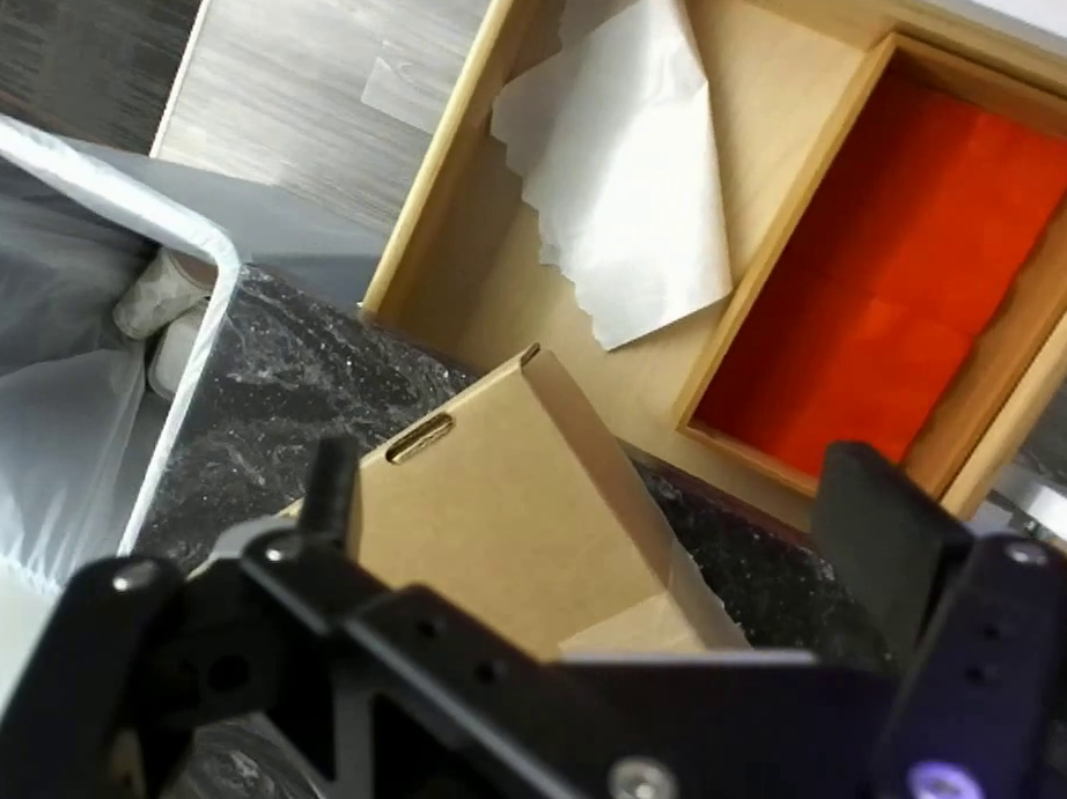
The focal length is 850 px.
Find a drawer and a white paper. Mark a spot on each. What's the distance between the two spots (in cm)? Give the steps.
Drawer: pixel (806, 31), depth ≈ 54.1 cm
White paper: pixel (600, 120), depth ≈ 57.3 cm
Offset in the image plane ≈ 13.4 cm
Depth offset = 57.3 - 54.1 = 3.2 cm
Distance = √(offset in the image plane² + depth offset²) = √(13.4² + 3.2²) = 13.8 cm
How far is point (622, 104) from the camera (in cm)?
56.6
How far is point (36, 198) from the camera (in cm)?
91.3
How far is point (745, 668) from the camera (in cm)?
9.6
